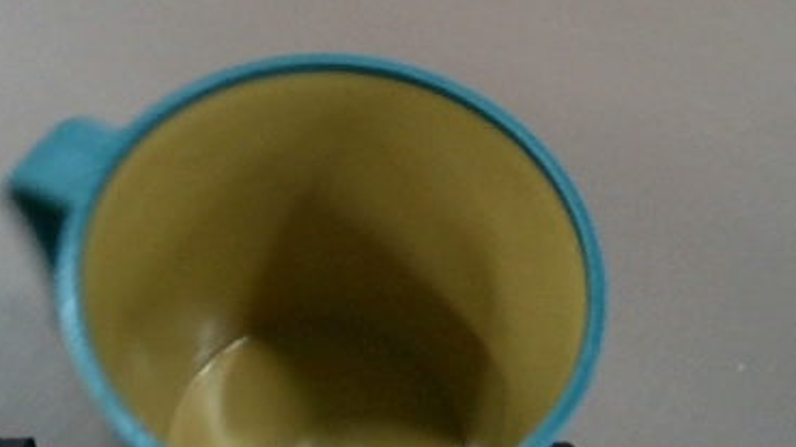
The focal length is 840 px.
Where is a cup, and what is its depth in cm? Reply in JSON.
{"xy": [325, 267], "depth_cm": 19.5}
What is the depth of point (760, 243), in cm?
26.5
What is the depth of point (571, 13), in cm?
31.1
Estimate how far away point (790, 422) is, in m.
0.232
